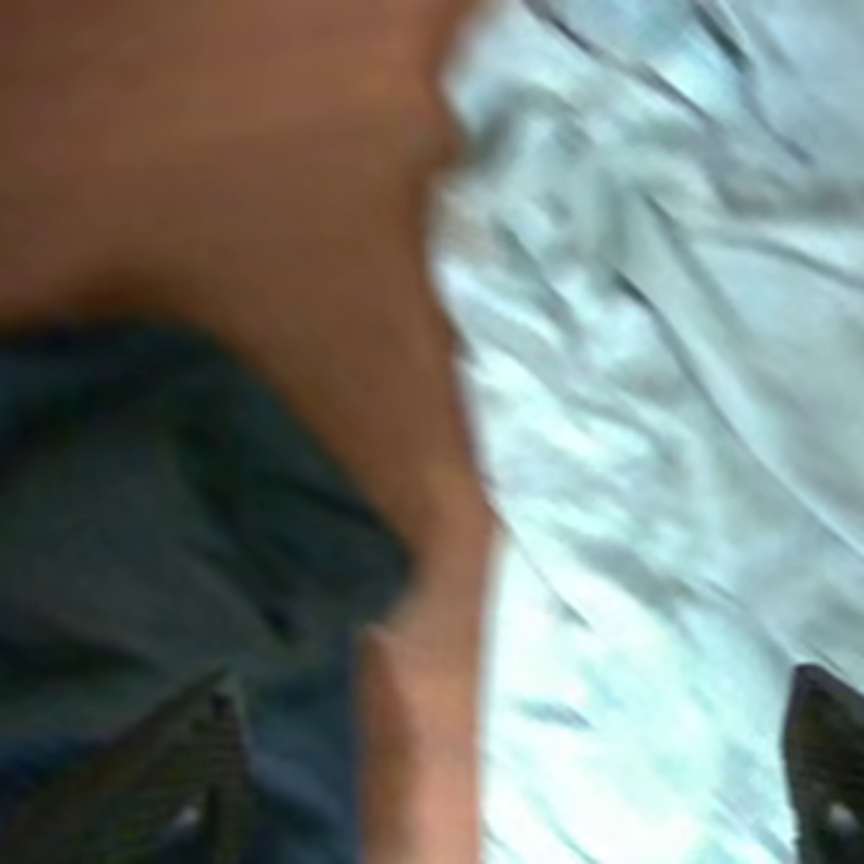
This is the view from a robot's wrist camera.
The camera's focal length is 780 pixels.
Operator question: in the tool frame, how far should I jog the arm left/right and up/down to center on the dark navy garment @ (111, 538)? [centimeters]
16.5 cm left, then 10.3 cm down.
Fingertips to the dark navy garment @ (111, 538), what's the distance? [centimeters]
27.1 cm.
